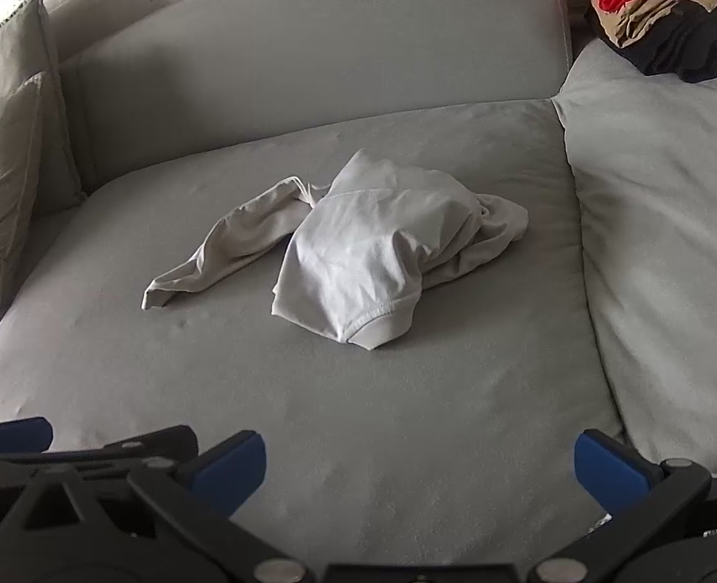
(1) Find the real distance, not the image one, between the point at column 389, row 482 and the point at column 345, row 298. Answer in centimeters. Digits only.
Solution: 14.6
(2) Find the real distance, not the image one, between the point at column 632, row 251 and the point at column 524, row 518. Answer in centimeters. Digits only.
Solution: 23.5
(3) Find the real distance, not the image one, between the point at column 263, row 254 and the point at column 670, row 368. Answer in centimeters. Digits only.
Solution: 39.9
(4) Is the point at column 345, row 286 out past 10 cm from the camera? True or false?
Solution: True
(5) Determine whether the point at column 263, row 254 or the point at column 389, row 482 is closer to the camera.
Solution: point at column 389, row 482
(6) Is the point at column 670, row 368 more in the foreground than the point at column 345, row 298? True or false?
Solution: True
